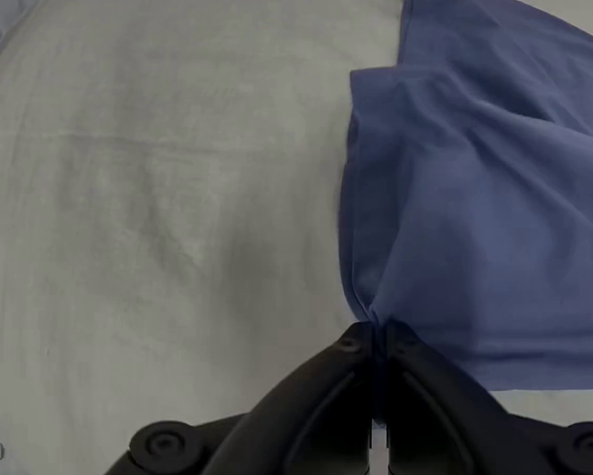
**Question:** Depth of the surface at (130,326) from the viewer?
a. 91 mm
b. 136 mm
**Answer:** b. 136 mm

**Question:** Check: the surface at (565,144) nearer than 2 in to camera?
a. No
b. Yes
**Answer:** a. No

